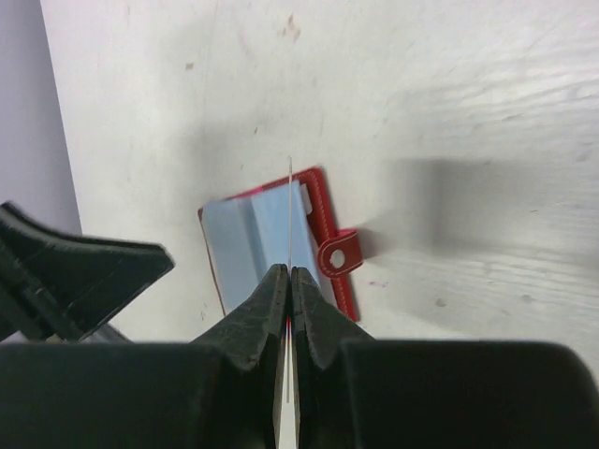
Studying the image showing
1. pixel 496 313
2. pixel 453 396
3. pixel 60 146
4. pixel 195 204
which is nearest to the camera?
pixel 453 396

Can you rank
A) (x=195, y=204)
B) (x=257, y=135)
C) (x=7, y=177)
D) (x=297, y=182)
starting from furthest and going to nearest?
(x=7, y=177)
(x=195, y=204)
(x=257, y=135)
(x=297, y=182)

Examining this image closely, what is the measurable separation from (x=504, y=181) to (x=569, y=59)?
54 mm

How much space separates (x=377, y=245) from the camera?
0.240m

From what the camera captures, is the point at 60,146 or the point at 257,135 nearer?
the point at 257,135

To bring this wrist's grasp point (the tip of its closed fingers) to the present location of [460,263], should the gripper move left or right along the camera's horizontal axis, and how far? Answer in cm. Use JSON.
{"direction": "right", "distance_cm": 8.5}

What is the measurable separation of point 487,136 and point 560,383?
0.175m

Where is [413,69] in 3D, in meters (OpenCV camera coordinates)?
(0.057, -0.078, 0.203)

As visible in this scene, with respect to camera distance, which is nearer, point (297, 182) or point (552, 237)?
point (552, 237)

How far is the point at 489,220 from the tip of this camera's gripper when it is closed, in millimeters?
104

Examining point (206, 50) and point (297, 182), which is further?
point (206, 50)

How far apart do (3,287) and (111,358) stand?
268 mm

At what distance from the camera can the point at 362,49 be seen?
0.221m

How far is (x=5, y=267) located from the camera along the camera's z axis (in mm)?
243

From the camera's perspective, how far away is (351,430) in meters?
0.029

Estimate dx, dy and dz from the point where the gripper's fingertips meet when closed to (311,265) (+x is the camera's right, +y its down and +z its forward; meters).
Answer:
(0.012, 0.008, 0.113)

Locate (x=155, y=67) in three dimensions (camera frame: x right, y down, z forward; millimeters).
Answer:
(-138, -150, 386)

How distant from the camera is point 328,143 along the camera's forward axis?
0.829 ft

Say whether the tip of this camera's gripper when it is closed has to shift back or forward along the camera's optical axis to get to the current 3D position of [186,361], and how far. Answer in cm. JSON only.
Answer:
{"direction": "back", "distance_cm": 11.7}

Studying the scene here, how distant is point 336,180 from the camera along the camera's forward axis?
25.3cm

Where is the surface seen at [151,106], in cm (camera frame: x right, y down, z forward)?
(-15.0, -11.9, 40.7)

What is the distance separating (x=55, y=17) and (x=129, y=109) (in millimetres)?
256

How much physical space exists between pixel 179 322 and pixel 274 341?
1.349 ft

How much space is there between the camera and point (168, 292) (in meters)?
0.464

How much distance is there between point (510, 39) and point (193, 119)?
26.1cm

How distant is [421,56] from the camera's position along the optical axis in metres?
0.199

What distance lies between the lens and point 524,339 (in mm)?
190
